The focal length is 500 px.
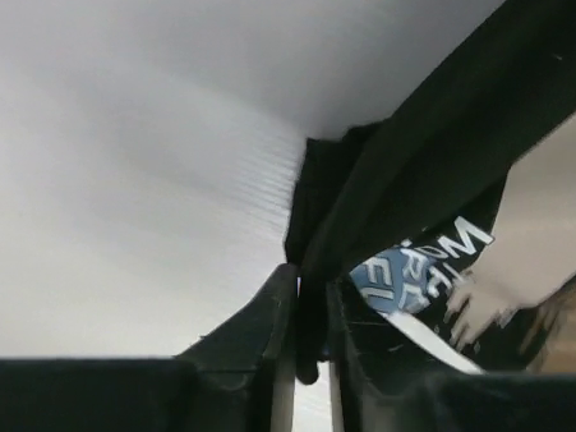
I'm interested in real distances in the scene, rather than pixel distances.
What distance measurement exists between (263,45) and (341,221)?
0.064 metres

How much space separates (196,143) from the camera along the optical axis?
0.611 feet

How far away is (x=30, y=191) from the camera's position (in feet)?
0.662

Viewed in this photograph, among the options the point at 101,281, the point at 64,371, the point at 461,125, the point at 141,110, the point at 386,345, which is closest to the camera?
the point at 64,371

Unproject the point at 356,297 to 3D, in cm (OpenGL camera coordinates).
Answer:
(1.6, -1.8, -11.3)

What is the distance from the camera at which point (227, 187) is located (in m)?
0.195

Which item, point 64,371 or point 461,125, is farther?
point 461,125

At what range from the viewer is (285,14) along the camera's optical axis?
16.1 cm

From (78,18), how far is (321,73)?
0.271 ft

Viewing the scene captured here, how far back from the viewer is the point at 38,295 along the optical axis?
230 millimetres

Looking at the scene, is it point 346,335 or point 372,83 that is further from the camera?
point 372,83

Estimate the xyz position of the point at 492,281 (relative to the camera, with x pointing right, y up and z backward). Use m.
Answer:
(0.080, -0.026, -0.191)

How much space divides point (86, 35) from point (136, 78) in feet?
0.068

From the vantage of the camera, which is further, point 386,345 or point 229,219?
point 229,219

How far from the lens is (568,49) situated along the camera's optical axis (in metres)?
0.140

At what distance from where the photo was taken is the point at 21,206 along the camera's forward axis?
206mm

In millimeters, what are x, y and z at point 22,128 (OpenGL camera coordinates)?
(-99, 33, -188)

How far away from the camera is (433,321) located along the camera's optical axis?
0.198m

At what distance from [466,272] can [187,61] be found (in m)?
0.128

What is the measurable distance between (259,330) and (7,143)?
14.9 centimetres

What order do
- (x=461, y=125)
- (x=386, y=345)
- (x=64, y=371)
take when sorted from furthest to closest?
1. (x=461, y=125)
2. (x=386, y=345)
3. (x=64, y=371)

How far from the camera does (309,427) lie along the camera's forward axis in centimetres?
26.5
